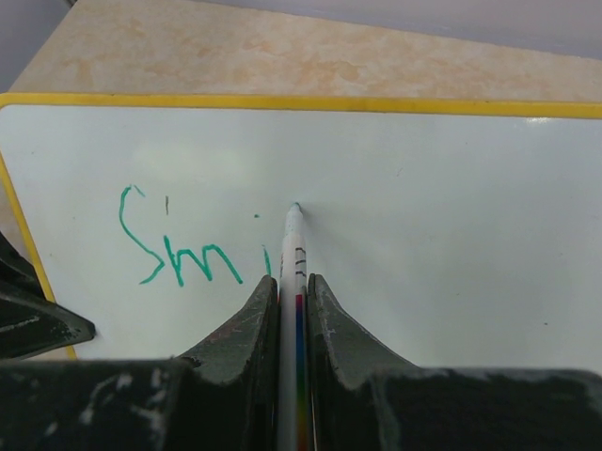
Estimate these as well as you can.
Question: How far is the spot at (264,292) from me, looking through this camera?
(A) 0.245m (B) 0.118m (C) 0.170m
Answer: B

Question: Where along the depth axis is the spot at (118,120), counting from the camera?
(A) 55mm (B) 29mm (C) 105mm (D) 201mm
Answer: D

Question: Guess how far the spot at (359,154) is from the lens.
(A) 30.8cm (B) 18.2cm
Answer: B

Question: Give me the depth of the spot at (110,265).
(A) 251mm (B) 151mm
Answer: A

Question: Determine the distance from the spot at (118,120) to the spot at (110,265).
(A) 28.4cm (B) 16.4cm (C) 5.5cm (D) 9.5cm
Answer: D

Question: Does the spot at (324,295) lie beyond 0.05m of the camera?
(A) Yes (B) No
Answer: A

